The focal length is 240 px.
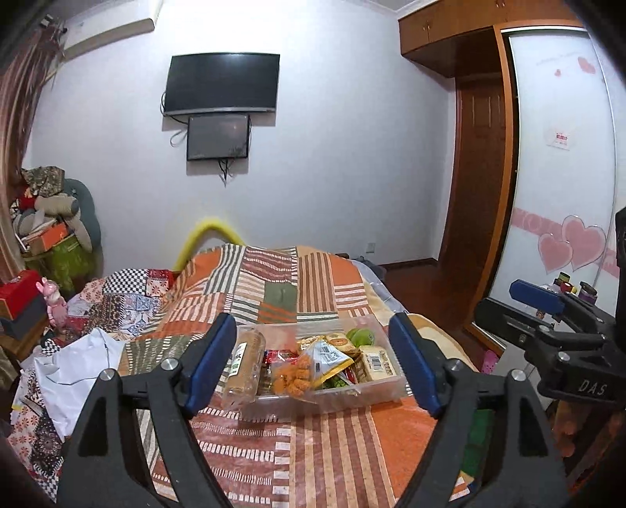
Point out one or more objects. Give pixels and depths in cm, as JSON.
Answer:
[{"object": "barcode", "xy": [378, 365], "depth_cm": 32.4}, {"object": "long wrapped biscuit pack", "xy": [243, 367], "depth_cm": 26.6}, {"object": "striped patchwork blanket", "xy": [274, 281], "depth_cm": 75.6}, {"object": "yellow packet", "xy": [329, 360], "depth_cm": 30.4}, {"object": "bed", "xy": [313, 449], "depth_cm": 24.2}]

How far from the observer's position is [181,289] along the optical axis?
0.761 m

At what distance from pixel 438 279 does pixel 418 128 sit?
4.638ft

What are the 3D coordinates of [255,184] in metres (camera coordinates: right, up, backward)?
(-0.382, 0.449, -1.507)

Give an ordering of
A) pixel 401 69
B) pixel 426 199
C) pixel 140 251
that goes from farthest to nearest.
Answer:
1. pixel 426 199
2. pixel 401 69
3. pixel 140 251

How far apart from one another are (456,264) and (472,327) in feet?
3.058

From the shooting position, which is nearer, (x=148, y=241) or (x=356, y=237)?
(x=148, y=241)

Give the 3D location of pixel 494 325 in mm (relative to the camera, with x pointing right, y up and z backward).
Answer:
(99, -40, -100)

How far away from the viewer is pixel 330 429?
0.278 metres

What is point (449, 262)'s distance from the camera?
2.114 m

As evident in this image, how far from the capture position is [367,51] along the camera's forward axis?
136.8 centimetres

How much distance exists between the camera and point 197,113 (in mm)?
1159

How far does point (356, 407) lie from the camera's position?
31.3cm

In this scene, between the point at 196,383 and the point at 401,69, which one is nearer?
the point at 196,383

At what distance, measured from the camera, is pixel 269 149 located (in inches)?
57.20

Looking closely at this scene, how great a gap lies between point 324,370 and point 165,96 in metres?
1.617

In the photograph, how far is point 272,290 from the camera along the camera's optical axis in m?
0.711

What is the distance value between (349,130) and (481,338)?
5.506 feet
